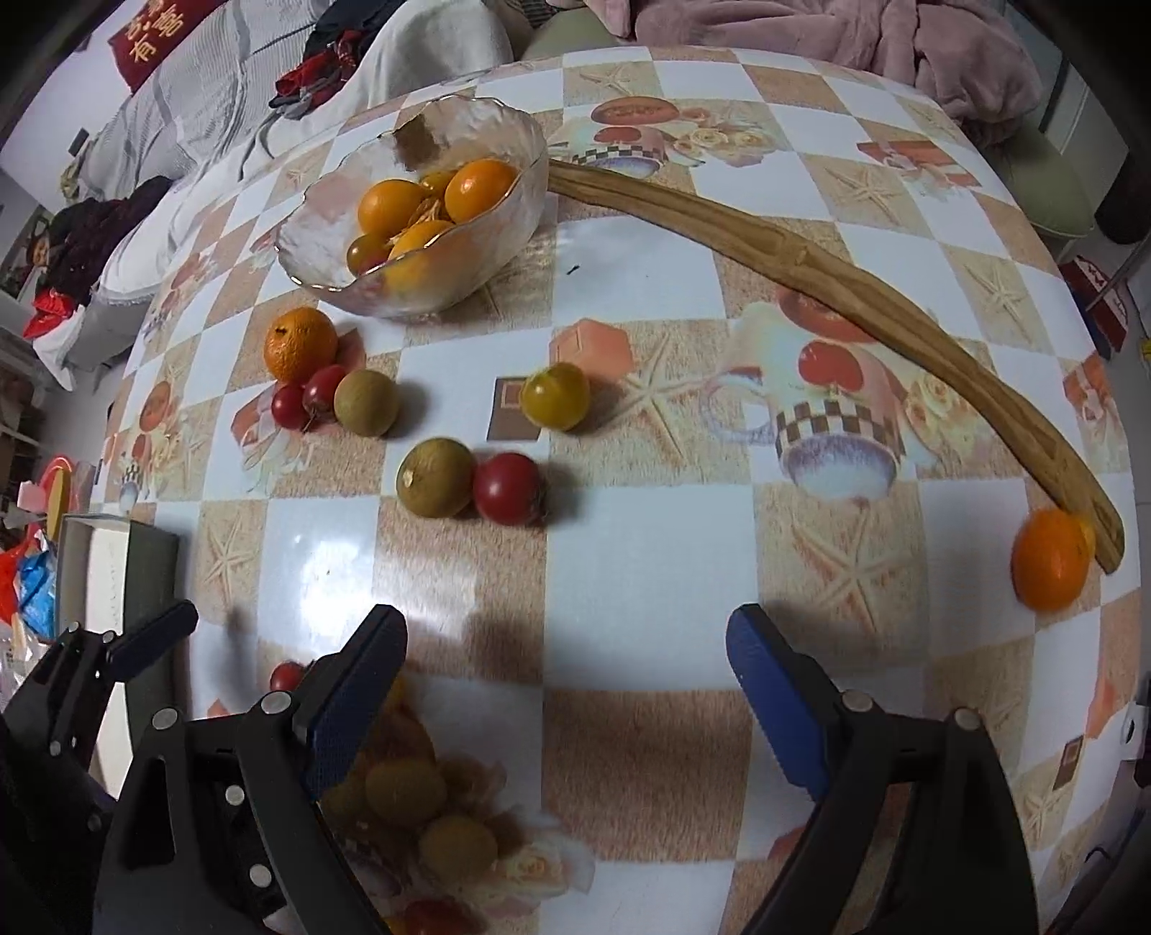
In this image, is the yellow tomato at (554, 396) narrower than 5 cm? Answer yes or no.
yes

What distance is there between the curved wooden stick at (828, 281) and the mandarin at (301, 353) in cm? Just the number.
21.7

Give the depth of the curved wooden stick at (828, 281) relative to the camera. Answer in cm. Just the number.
13.4

